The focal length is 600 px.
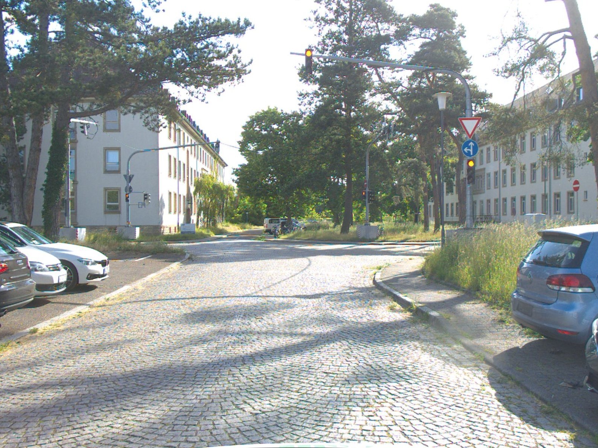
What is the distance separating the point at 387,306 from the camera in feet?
36.4

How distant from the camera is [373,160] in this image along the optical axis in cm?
4599

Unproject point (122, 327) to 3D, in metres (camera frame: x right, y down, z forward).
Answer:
(-2.56, 1.44, 8.76)

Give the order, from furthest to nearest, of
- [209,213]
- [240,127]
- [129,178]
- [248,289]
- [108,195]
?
1. [209,213]
2. [240,127]
3. [108,195]
4. [129,178]
5. [248,289]

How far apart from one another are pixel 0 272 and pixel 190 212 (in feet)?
213

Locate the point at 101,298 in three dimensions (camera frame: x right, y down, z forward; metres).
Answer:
(-4.09, 1.48, 12.47)

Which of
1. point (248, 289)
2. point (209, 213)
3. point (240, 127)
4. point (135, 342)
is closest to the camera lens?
point (135, 342)

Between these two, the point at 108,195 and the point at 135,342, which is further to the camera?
the point at 108,195

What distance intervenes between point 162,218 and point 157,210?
3.62 ft

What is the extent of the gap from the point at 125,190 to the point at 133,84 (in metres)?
31.2

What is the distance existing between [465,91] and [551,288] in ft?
124

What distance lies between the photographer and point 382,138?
42283 millimetres

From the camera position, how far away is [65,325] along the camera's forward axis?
9410mm

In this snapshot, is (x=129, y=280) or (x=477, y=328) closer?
(x=477, y=328)

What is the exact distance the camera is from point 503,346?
24.8 feet

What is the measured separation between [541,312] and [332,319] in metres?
3.47

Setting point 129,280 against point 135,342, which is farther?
point 129,280

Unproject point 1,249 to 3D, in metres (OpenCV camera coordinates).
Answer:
(-4.26, 0.35, 8.62)

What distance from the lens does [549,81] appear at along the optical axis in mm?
26552

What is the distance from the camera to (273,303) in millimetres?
11209

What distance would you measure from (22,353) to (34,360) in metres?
0.68

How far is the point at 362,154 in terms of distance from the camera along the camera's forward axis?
46.8 m

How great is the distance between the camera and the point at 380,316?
32.7 ft
